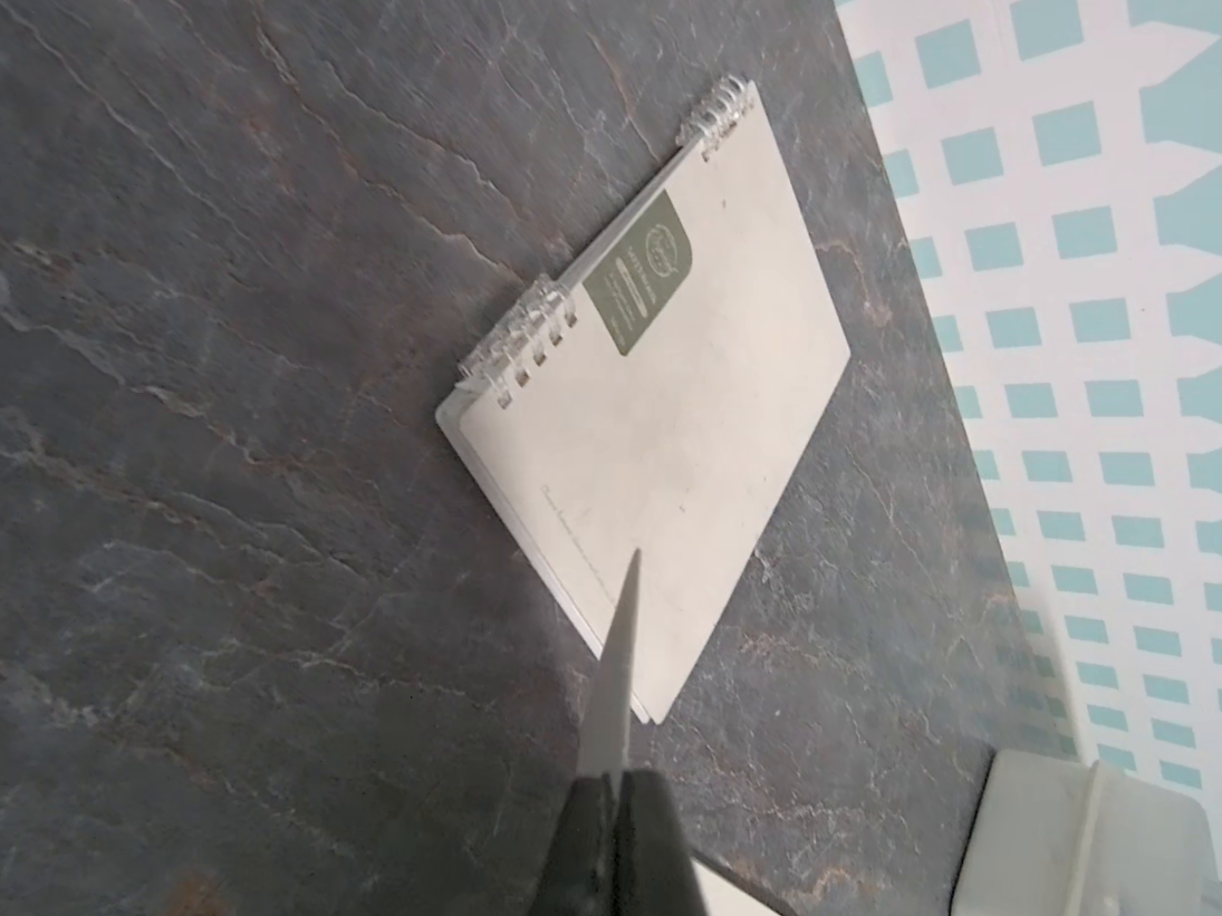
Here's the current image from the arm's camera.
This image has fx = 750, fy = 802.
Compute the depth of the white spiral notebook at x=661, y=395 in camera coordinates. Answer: approx. 262 mm
